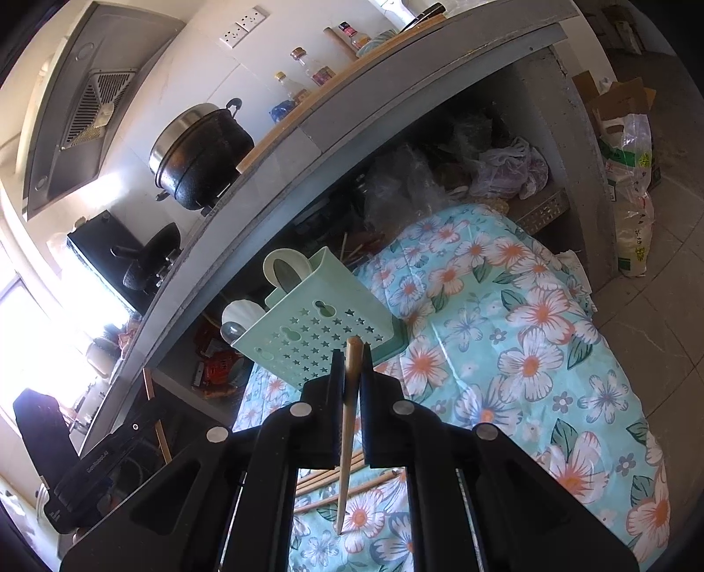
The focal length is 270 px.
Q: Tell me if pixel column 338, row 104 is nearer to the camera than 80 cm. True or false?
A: true
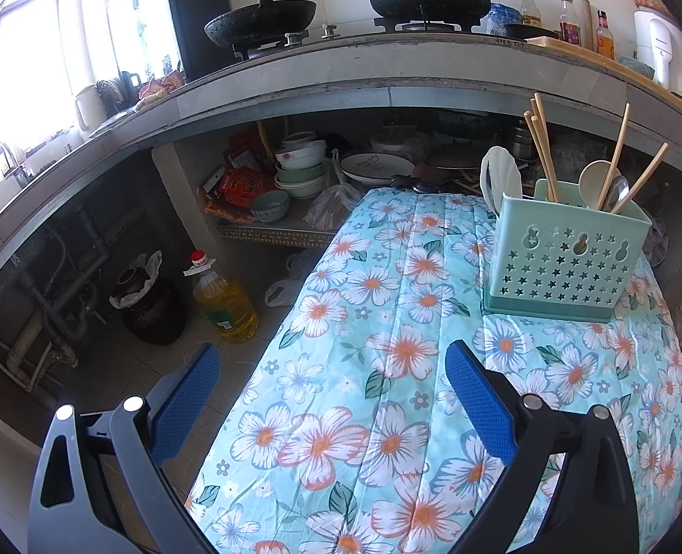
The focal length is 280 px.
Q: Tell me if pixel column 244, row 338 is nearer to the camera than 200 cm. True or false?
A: true
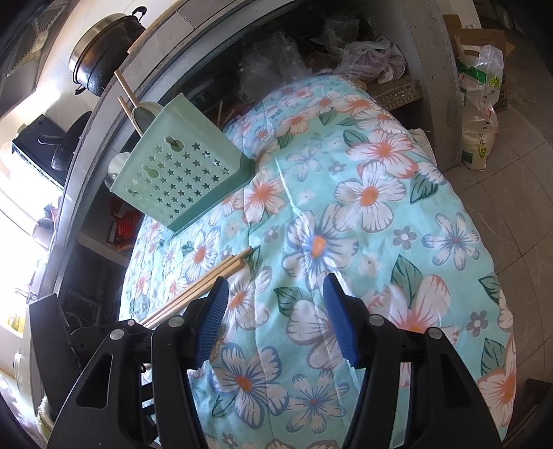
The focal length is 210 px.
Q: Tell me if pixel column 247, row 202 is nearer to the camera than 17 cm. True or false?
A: false
